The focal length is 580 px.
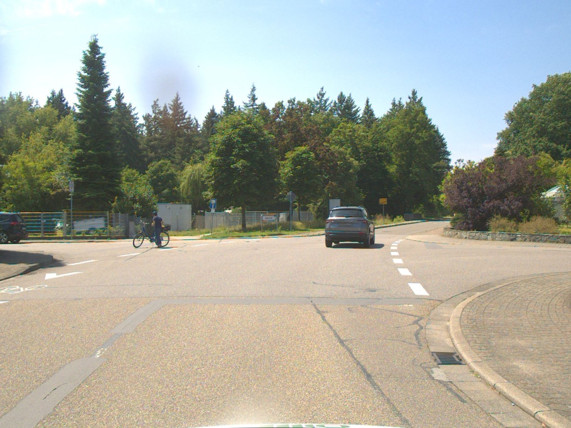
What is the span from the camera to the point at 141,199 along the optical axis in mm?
47178

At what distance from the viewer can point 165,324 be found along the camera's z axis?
7.82 m

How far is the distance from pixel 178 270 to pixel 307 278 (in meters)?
3.77

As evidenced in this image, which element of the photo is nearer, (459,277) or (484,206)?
(459,277)

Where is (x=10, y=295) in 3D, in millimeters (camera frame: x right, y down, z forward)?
(-5251, 1486, 10893)

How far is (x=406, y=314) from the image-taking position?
8.71 meters

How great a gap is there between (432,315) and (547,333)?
186 cm

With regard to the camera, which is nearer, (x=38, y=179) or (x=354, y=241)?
(x=354, y=241)

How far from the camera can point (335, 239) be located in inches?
893

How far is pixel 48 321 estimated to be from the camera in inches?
320

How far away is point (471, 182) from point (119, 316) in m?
29.7

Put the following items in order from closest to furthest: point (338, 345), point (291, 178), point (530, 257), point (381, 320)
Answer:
point (338, 345) → point (381, 320) → point (530, 257) → point (291, 178)

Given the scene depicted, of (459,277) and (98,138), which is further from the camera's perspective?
(98,138)

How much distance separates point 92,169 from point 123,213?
392 cm

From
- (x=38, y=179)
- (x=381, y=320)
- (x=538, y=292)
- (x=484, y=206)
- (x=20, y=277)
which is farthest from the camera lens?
(x=38, y=179)

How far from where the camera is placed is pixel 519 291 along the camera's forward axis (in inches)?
423

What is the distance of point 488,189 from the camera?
33.1m

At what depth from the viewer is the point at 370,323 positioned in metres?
8.03

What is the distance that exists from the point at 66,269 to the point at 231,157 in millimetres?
29872

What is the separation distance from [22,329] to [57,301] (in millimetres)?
2349

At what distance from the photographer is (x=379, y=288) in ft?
37.0

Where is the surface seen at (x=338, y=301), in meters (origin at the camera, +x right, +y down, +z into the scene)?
(0.91, 1.43, 9.89)

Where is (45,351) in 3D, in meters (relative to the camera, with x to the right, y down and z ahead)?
(-2.66, 1.46, 6.34)
